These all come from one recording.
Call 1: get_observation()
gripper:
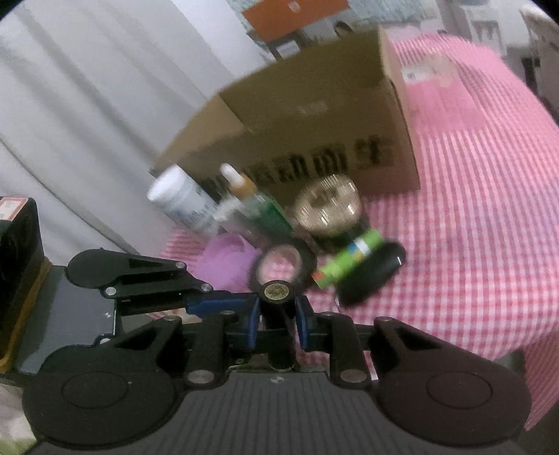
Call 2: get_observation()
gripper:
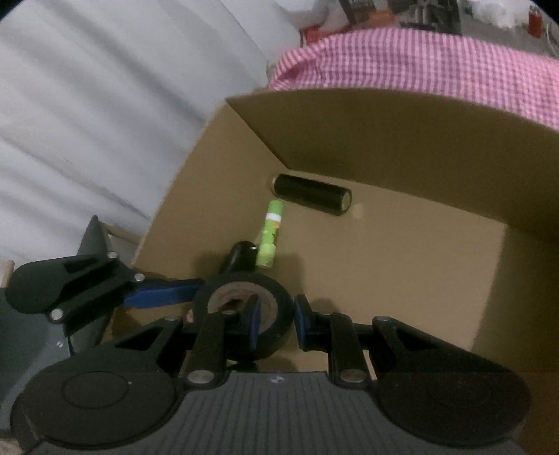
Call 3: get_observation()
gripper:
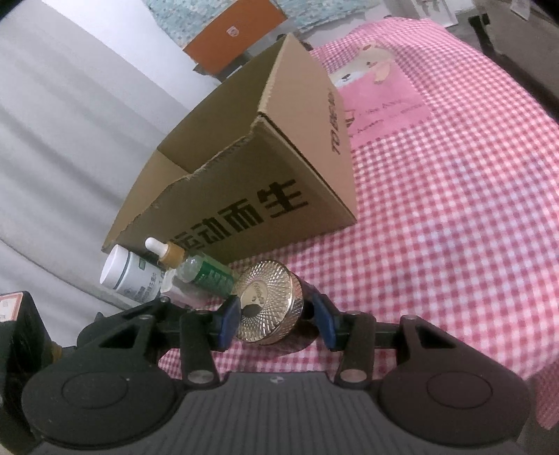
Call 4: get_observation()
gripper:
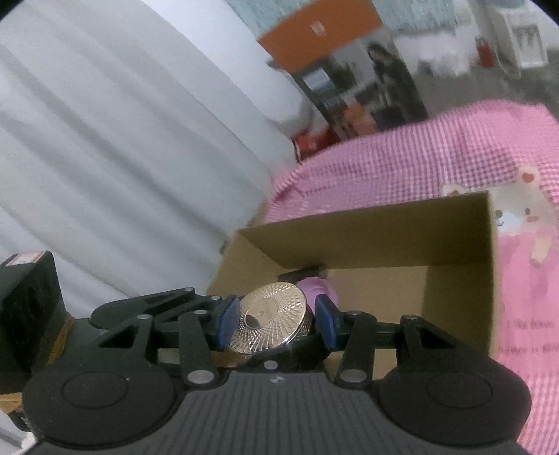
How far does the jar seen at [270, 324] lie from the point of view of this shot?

12cm

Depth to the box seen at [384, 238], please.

25cm

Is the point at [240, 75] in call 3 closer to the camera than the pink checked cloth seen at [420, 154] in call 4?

yes

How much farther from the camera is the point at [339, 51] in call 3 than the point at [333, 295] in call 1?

16cm

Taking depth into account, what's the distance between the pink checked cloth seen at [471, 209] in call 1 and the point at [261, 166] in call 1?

19cm

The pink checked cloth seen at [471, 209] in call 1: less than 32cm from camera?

yes

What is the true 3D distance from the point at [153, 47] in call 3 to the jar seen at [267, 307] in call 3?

181cm

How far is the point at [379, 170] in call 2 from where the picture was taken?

19cm

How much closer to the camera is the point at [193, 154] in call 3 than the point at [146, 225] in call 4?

70cm

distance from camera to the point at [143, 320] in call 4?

8cm

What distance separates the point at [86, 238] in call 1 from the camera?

91cm

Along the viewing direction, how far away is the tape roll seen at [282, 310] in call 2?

14cm

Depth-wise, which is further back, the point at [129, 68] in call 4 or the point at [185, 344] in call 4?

the point at [129, 68] in call 4

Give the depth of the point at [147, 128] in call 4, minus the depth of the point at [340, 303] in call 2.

87cm

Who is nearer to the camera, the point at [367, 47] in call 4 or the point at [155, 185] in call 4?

the point at [367, 47] in call 4

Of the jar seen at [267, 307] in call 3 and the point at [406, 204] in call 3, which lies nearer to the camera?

the jar seen at [267, 307] in call 3

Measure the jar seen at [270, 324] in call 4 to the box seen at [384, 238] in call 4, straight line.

17cm

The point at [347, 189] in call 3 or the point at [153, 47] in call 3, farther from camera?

the point at [153, 47] in call 3

